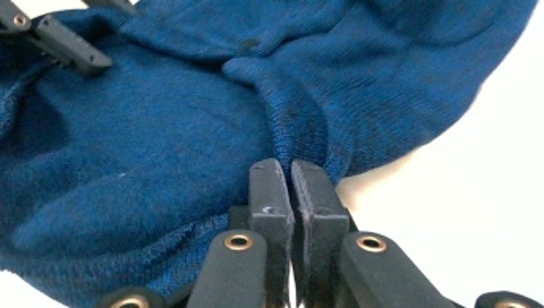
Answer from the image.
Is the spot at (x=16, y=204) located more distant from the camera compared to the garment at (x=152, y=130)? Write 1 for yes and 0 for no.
0
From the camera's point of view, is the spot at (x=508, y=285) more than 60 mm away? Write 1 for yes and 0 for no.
1
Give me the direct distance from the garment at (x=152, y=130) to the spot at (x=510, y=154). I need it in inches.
roughly 6.9 in
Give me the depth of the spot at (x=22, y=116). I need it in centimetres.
roughly 17.5 cm
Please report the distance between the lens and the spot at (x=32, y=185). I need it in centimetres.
roughly 14.8 cm
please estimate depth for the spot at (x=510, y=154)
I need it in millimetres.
roughly 172 mm
